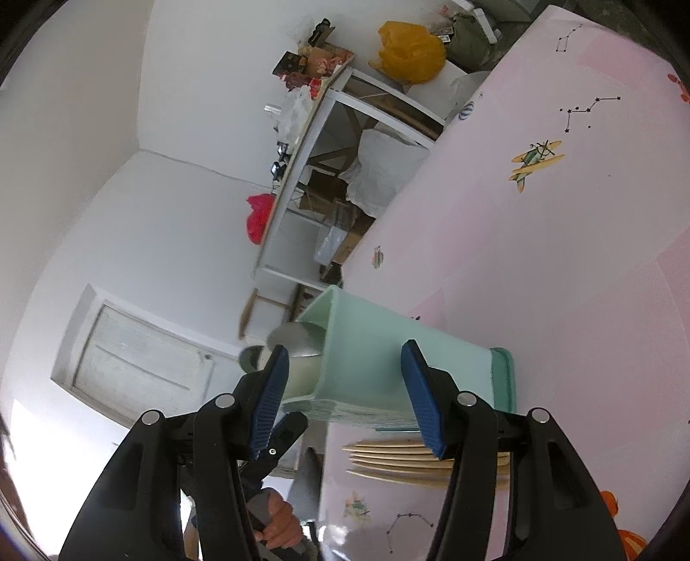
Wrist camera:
Query: Tell me: the surface at (401, 146) or the surface at (149, 377), which is nearer the camera?
Result: the surface at (401, 146)
Query: Tell me: the surface at (230, 190) or the surface at (378, 103), which is nearer the camera?
Result: the surface at (378, 103)
Query: Which is the more faraway one, the surface at (453, 437) or the surface at (148, 348)?
Result: the surface at (148, 348)
Query: How far does the camera sit from the surface at (239, 373)? Measure in feet.
Result: 6.1 feet
